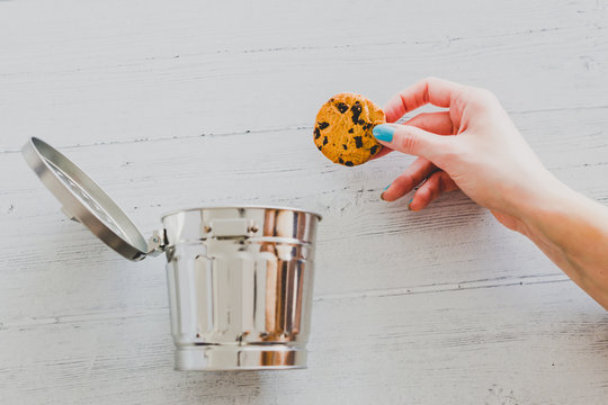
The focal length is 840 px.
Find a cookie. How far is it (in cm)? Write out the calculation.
Pixel: (348, 129)
Edge pixels: (340, 163), (355, 95)
Size in pixels = √((355 − 340)² + (163 − 95)²) = 70 px
Actual size ≈ 5.8 cm
Depth = focal length × actual size ÷ size in pixels = 840 × 5.8 ÷ 70 = 69.6 cm
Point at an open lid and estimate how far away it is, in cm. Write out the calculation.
Pixel: (85, 199)
Edge pixels: (26, 143), (144, 257)
Size in pixels = √((144 − 26)² + (257 − 143)²) = 164 px
Actual size ≈ 13.6 cm
Depth = focal length × actual size ÷ size in pixels = 840 × 13.6 ÷ 164 = 69.7 cm
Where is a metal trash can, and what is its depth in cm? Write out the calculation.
Pixel: (209, 269)
Edge pixels: (23, 152), (309, 332)
Size in pixels = √((309 − 23)² + (332 − 152)²) = 338 px
Actual size ≈ 26.1 cm
Depth = focal length × actual size ÷ size in pixels = 840 × 26.1 ÷ 338 = 64.9 cm
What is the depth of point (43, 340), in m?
0.736
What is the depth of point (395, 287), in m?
0.747
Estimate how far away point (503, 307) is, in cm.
74.6
